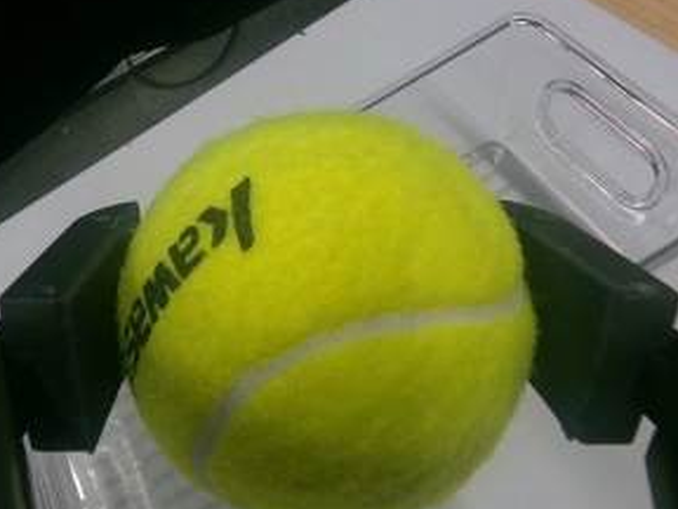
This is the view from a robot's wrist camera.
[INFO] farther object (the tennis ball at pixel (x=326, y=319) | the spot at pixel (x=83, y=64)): The spot at pixel (x=83, y=64)
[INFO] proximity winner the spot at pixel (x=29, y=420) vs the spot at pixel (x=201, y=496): The spot at pixel (x=29, y=420)
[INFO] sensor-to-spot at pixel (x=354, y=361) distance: 6.2 cm
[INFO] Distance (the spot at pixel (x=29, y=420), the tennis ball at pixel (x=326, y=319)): 4.8 cm
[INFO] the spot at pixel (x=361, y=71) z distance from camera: 29.2 cm
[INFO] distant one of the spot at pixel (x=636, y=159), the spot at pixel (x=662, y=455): The spot at pixel (x=636, y=159)
